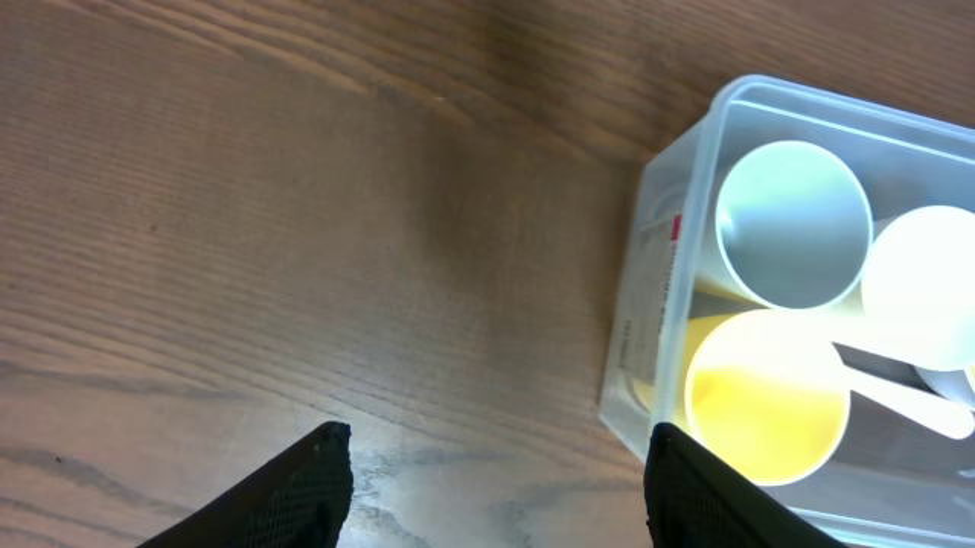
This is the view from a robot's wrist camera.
Prompt: Before approaching the container near 888,497, how far must I move horizontally and vertically to be lined up? Roughly is fine. Tell me briefly.
Response: 255 mm to the right and 193 mm down, roughly.

Prompt: how much to nudge the hand left or right for the yellow cup near 764,408
Roughly is fine. Tell me briefly.
Response: About 135 mm to the right, I think.

Prompt: Would the gripper still be short of the container near 888,497 after advancing 350 mm in the direction it points? (yes/no)
Response: no

Prompt: Along the line the hand is pointing, how far ahead of the fingertips does the yellow cup near 764,408 lie? Roughly is fine. Tell me briefly.
Response: Close to 117 mm.

